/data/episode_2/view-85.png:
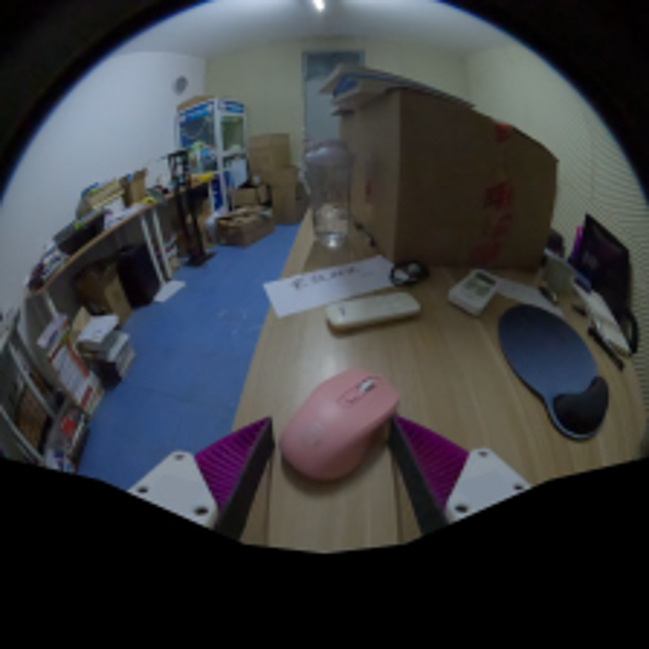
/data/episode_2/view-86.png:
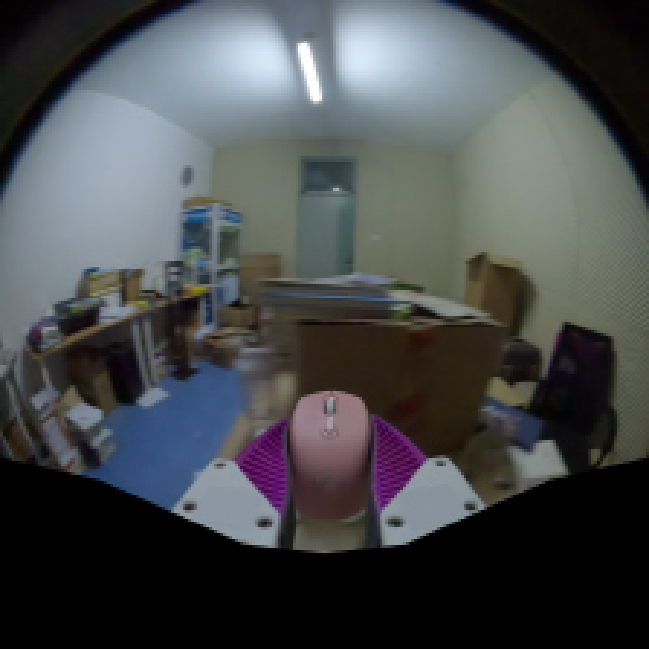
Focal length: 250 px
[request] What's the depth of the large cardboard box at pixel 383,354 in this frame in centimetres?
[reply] I'd estimate 40.1 cm.
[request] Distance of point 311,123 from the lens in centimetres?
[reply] I'd estimate 277.1 cm.
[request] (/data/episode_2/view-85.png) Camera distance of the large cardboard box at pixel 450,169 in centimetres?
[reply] 30.1 cm or so.
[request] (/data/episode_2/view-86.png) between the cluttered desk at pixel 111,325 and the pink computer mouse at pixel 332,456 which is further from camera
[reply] the cluttered desk
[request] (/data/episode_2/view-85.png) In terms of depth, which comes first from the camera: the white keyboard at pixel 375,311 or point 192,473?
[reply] I'd say point 192,473.
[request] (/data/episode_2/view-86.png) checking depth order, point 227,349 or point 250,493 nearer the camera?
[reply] Pretty sure it's point 250,493.
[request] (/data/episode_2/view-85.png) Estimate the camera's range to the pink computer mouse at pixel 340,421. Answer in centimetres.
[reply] About 17.2 cm.
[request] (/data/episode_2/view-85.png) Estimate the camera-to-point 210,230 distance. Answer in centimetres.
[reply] 244.9 cm from the camera.
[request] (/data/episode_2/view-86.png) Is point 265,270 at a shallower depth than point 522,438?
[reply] No.
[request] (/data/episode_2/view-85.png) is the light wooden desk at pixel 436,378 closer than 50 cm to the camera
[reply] Yes.
